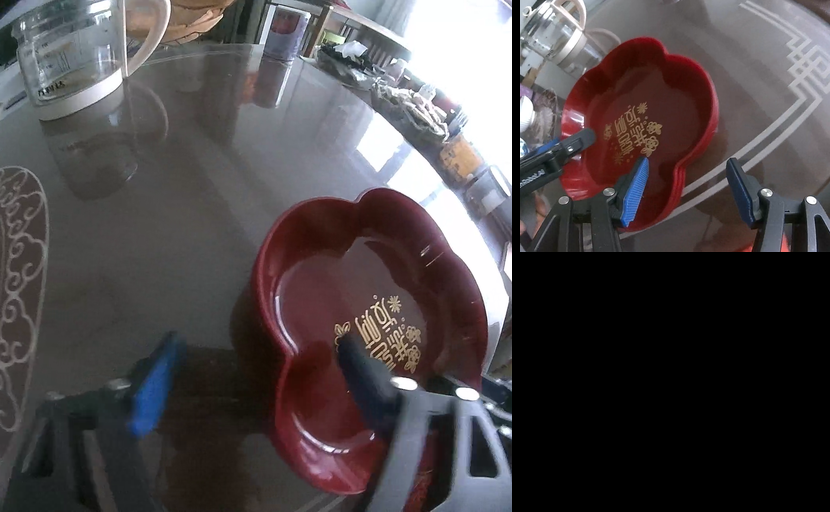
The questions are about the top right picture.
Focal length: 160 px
Of point (774,203) and point (799,43), the one in front from the camera's view is point (774,203).
Of point (684,197) and point (713,39), the one in front from the camera's view is point (684,197).
The straight-line distance between the red plates seen at (687,91) and point (799,43) is 153mm.
Point (713,39) and point (774,203) sit about 190mm from each other.
